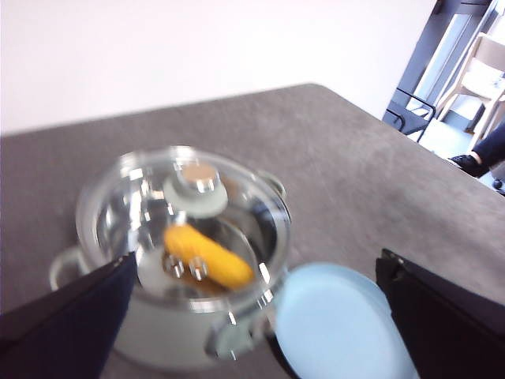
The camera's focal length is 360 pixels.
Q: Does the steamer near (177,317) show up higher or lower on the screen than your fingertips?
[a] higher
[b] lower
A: [b]
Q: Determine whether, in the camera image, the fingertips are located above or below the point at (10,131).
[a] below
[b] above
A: [a]
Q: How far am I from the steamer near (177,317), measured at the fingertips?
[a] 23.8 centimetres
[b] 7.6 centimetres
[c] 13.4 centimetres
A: [a]
